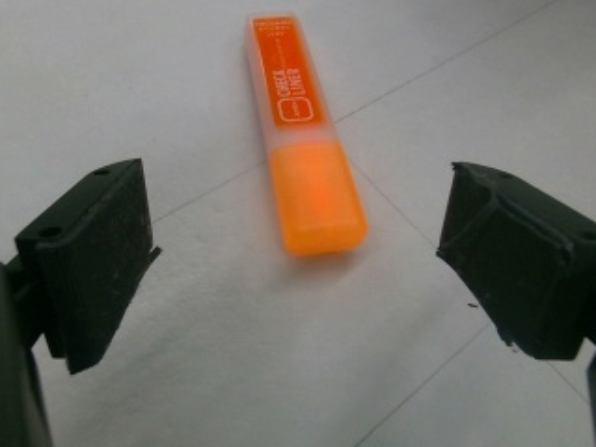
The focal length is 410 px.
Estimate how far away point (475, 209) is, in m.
0.07
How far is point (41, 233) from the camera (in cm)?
7.0
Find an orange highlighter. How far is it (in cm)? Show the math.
Pixel: (304, 140)
Edges: (265, 142), (332, 127)
Apparent size = √((332 - 265)² + (142 - 127)²) = 69 px
Actual size ≈ 2.4 cm
Depth = focal length × actual size / apparent size = 410 × 2.4 / 69 = 14.3 cm
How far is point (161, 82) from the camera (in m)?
0.17
